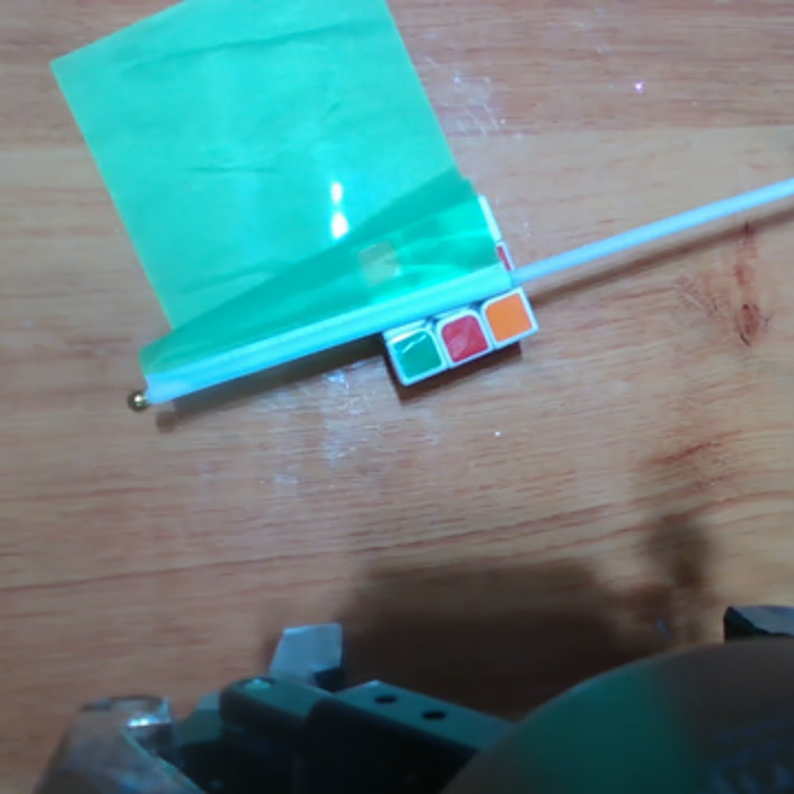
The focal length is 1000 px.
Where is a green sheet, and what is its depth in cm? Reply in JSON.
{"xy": [292, 195], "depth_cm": 42.3}
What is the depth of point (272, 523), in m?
0.42
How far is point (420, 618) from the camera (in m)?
0.43
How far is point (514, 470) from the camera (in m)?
0.43
